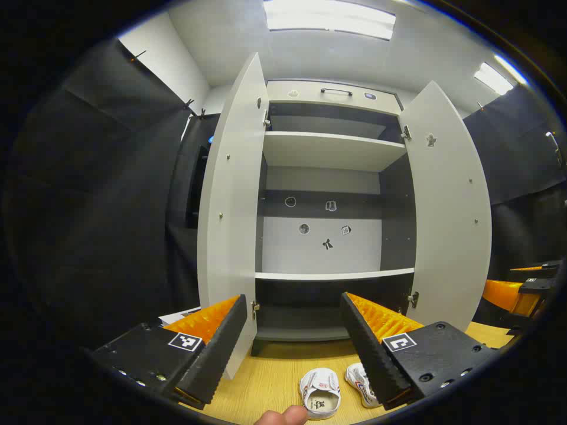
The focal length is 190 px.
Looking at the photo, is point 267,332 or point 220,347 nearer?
point 220,347

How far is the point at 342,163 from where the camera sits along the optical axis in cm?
65.6

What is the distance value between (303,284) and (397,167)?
0.576m

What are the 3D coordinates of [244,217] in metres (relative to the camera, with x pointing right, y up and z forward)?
(-0.079, -0.011, 0.373)

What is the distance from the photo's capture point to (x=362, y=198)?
65.5 cm

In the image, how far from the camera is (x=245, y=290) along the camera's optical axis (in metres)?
0.357

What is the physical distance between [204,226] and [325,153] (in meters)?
0.511

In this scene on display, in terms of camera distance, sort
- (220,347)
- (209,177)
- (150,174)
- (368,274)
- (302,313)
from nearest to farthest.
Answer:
(220,347)
(209,177)
(368,274)
(302,313)
(150,174)

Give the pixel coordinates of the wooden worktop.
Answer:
(278,378)

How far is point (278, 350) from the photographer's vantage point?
44.5 cm

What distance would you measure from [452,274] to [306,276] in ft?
1.111

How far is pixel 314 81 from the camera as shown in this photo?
56.4 centimetres

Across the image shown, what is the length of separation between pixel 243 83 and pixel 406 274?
2.226 ft

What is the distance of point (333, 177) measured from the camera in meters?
0.683

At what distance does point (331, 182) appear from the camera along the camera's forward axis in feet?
2.237

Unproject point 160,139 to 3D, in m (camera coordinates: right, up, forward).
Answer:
(-0.693, 0.456, 0.818)

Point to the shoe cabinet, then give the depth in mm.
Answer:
(331, 177), 684 mm

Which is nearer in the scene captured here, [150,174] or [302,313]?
[302,313]

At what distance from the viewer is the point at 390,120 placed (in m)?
0.552
